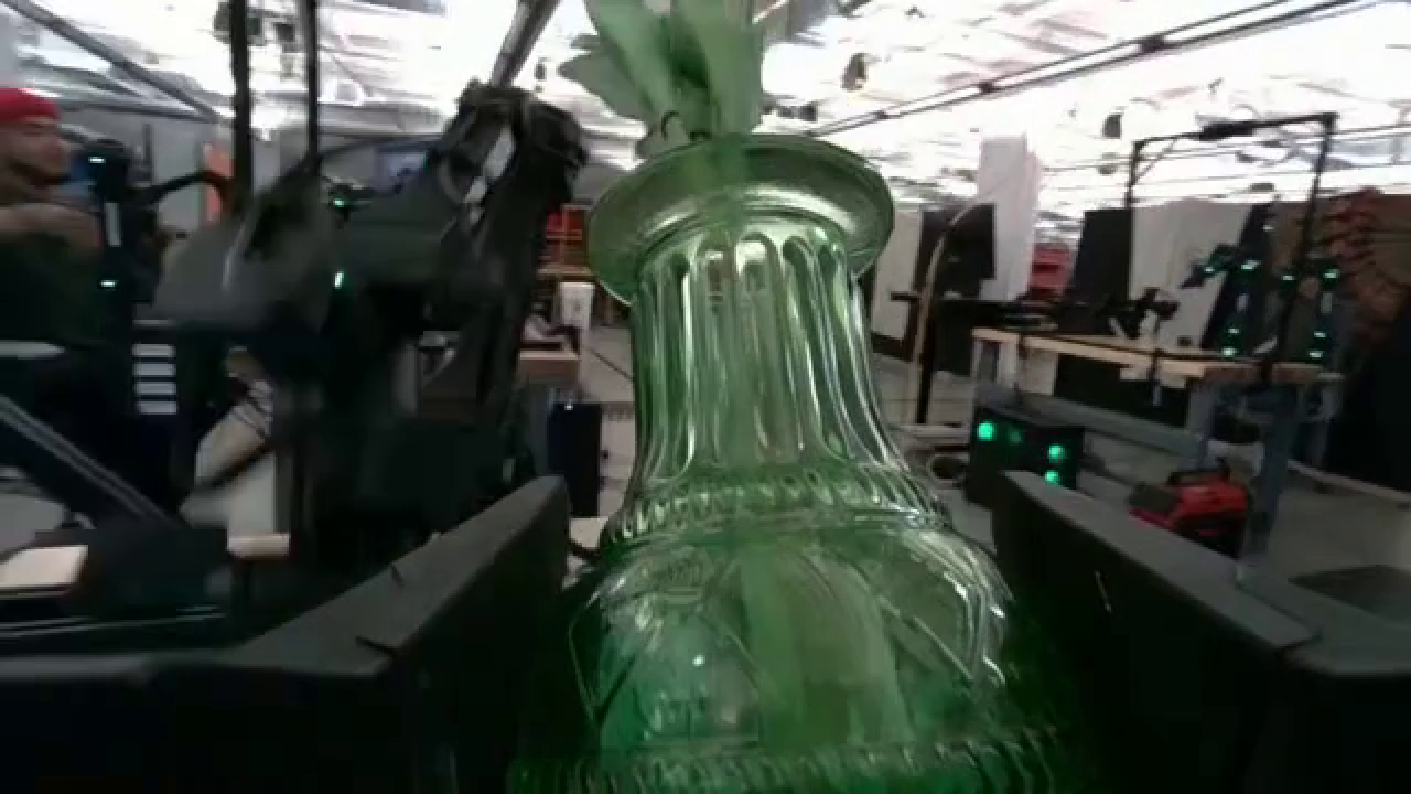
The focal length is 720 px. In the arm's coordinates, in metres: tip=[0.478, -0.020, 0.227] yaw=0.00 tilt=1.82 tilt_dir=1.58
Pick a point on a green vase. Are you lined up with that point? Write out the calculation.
Green vase: at (801, 653)
Where the gripper would land if lowered vertically: (772, 511)
Gap right in the picture ≈ 0.000 m
Gap up in the picture ≈ -0.038 m
Picture right, in the arm's axes = (cos(yaw), sin(yaw)) = (cos(0.00), sin(0.00)) = (1.000, 0.000)
Picture up, in the arm's axes = (-sin(yaw), cos(yaw)) = (0.000, 1.000)
Move = gap right · picture right + gap up · picture up = 0.000 · (1.000, 0.000) + (-0.038) · (0.000, 1.000) = (0.000, -0.038) m
Goal = tip + move = (0.478, -0.020) + (0.000, -0.038) = (0.478, -0.058) m
Distance to move = √(0.000² + (-0.038)²) = 0.038 m
Lined up (within 0.02 m)? 0.038 ≥ 0.02, so no
